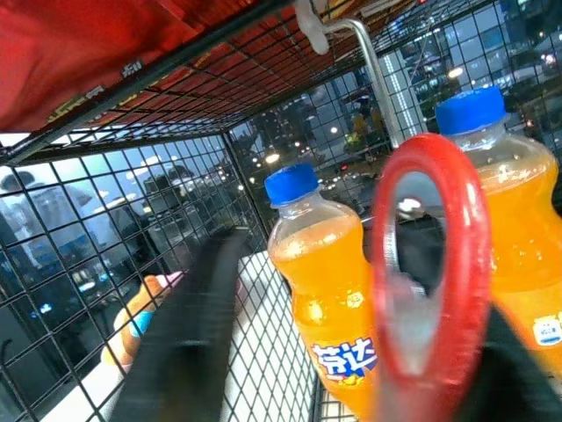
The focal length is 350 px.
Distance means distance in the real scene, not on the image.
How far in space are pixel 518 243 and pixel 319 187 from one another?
0.099 meters

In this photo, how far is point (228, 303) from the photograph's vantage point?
72mm

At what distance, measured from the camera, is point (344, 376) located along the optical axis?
0.189 m

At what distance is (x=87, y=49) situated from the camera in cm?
8.6

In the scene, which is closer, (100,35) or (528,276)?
(100,35)

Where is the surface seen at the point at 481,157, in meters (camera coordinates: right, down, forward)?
(0.088, -0.024, 0.152)

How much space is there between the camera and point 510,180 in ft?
0.486

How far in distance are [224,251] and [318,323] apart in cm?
12.5

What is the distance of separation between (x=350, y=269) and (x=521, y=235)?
0.078 metres

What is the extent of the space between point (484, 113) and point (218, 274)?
13.8cm

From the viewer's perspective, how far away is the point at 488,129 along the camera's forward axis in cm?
15.0

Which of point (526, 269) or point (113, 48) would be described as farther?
point (526, 269)

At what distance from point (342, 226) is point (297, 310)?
0.193 feet

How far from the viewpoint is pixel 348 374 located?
18.8 cm

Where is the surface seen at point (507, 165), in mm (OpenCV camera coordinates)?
(97, -20, 149)

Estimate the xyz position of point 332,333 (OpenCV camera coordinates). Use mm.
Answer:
(26, 65, 186)

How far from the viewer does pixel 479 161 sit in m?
0.152

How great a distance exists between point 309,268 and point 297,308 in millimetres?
36

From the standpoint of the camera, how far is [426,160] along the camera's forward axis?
0.217 feet

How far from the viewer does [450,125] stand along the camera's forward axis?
157 mm
